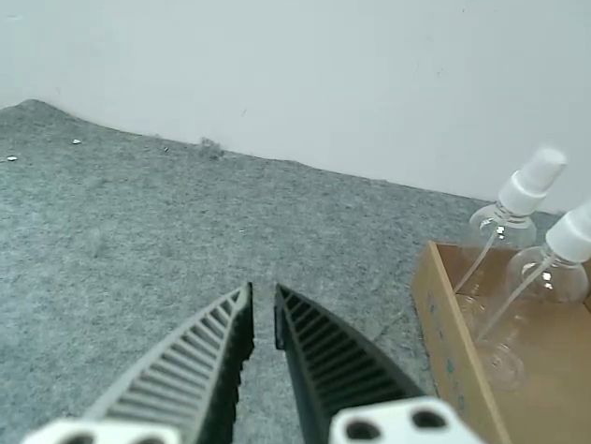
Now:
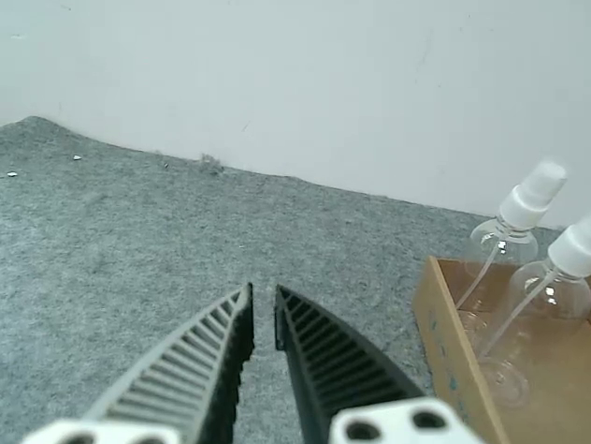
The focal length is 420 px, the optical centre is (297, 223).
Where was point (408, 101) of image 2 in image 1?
[409, 85]
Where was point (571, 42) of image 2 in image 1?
[575, 25]
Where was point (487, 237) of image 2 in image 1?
[486, 222]
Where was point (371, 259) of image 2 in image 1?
[371, 244]
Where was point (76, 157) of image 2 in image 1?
[75, 141]
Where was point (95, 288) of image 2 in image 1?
[97, 272]
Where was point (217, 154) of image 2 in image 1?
[217, 138]
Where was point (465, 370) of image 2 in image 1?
[461, 353]
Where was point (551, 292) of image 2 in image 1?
[548, 277]
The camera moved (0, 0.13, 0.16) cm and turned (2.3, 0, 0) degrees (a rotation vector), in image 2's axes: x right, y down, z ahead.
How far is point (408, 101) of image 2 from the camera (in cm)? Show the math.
Match in image 1: (409, 85)
Lens distortion: small
With the camera's turn undone = (409, 85) rotated by (-2.3, 0, 0) degrees = (408, 103)
Disparity in y = 103 - 101 = 2 px, too small to triangulate
Depth ~ 43.2 cm
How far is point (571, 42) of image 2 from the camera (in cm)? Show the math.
Match in image 1: (575, 25)
Lens distortion: small
With the camera's turn undone = (575, 25) rotated by (-2.3, 0, 0) degrees = (570, 45)
Disparity in y = 45 - 42 = 3 px, too small to triangulate
Depth ~ 37.5 cm
